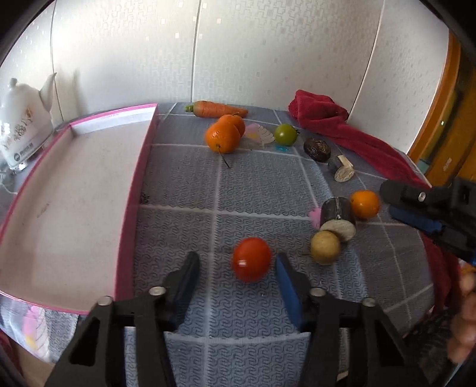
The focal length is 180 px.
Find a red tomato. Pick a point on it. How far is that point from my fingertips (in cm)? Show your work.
Where the fingertips would meet: at (236, 255), depth ~ 13.1 cm
Red tomato: at (252, 254), depth ~ 10.7 cm
Ahead = object depth - fingertip depth = 10.7 - 13.1 = -2.4 cm
Right of the fingertips ~ 0.9 cm
Down from the fingertips ~ -0.7 cm
Total distance = sqrt(ahead**2 + right**2 + down**2) = sqrt((-2.4)**2 + 0.9**2 + (-0.7)**2) = 2.7 cm
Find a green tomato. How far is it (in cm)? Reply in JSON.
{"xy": [285, 133], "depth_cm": 23.6}
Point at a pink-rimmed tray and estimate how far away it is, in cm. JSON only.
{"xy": [83, 184], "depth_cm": 15.6}
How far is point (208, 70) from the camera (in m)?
0.29
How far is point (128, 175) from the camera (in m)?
0.17
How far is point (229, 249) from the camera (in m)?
0.14
